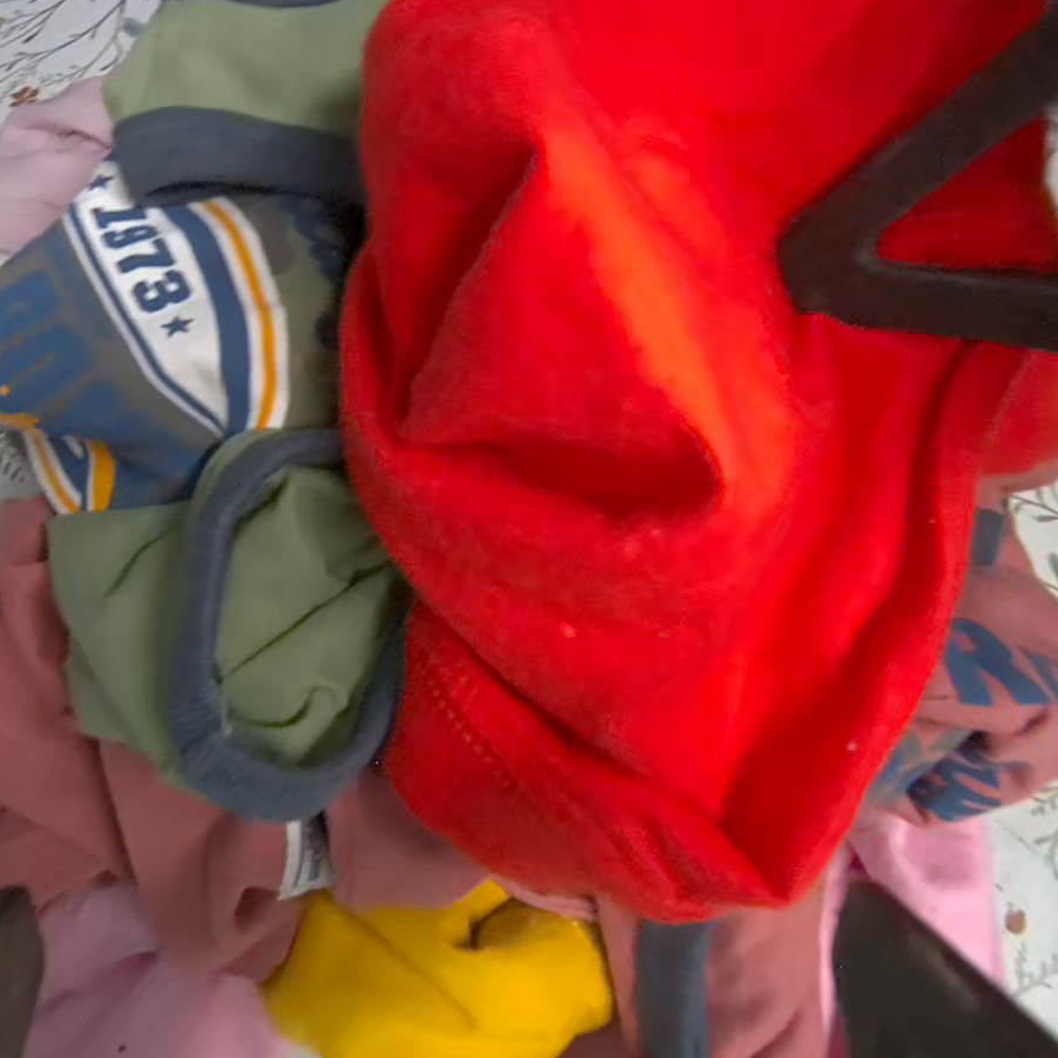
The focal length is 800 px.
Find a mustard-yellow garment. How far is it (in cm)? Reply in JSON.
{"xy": [437, 1000], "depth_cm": 19.4}
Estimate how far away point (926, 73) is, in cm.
13.6
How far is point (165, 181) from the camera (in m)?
0.196
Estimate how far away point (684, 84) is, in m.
0.142
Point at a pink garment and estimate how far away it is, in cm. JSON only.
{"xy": [153, 1050], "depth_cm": 20.7}
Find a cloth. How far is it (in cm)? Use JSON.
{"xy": [665, 478], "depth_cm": 13.6}
